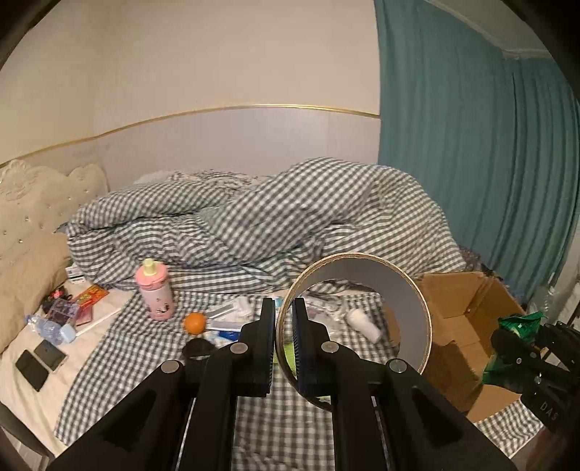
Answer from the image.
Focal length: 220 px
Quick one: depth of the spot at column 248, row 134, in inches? 48.0in.
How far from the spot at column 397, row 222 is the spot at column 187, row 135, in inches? Somewhere around 51.0in.
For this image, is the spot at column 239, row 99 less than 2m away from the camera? Yep.
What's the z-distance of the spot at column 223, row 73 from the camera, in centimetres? That's 102.0cm.
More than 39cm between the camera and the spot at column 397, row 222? Yep.
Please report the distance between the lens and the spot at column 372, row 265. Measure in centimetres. Approximately 12.1cm.
